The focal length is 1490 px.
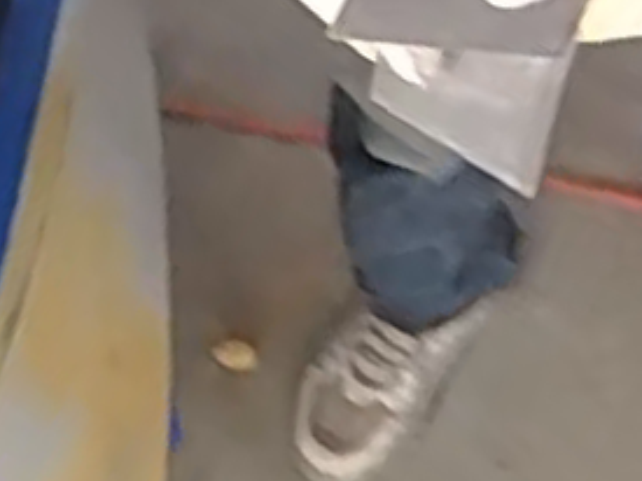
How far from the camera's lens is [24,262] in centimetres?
69.7

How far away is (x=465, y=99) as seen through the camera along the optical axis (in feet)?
1.904

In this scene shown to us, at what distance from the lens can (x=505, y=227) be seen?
115.8cm

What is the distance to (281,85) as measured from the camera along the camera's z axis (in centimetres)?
139.8

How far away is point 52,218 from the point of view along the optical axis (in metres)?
0.720

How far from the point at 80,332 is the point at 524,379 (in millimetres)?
628

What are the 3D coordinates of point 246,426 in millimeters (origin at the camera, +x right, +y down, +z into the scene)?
(-62, 155, 1279)

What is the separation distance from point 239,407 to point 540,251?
297mm

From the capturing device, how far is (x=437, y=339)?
1.230 metres

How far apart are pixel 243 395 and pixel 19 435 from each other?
610 mm

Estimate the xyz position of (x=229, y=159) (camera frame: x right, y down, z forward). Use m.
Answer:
(-0.085, -0.076, 1.403)

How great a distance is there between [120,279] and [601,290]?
0.630m

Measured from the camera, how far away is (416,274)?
1.137 m

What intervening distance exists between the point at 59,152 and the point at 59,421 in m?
0.129

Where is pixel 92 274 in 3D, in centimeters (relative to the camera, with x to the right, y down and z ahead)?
(-11.3, 1.6, 75.1)

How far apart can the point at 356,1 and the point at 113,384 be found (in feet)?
1.136

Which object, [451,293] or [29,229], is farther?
[451,293]

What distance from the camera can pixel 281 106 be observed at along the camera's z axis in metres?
1.399

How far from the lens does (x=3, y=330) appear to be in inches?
26.62
